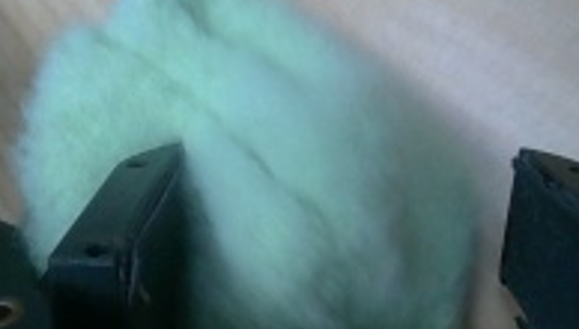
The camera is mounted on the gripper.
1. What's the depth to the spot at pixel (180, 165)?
~9.1 centimeters
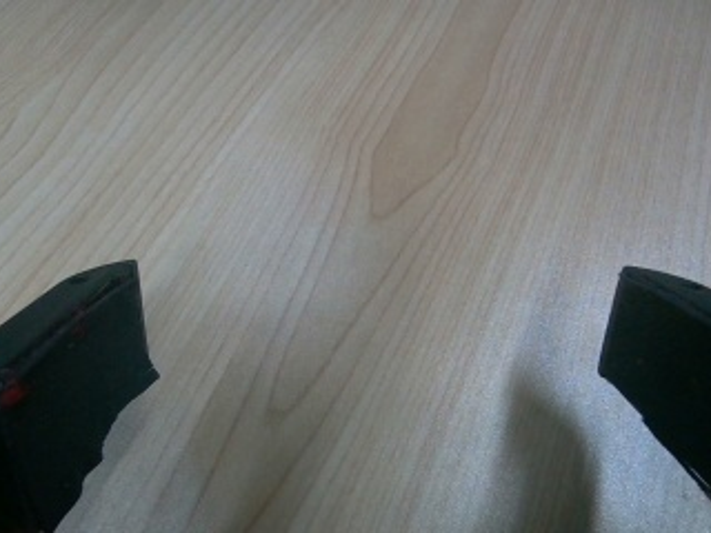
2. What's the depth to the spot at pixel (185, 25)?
~18.1 centimeters
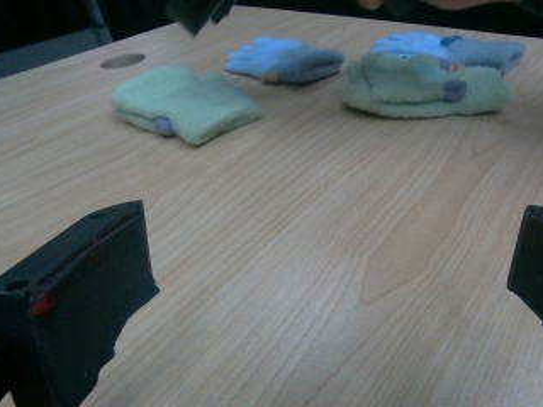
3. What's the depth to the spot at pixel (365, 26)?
~44.2 centimeters
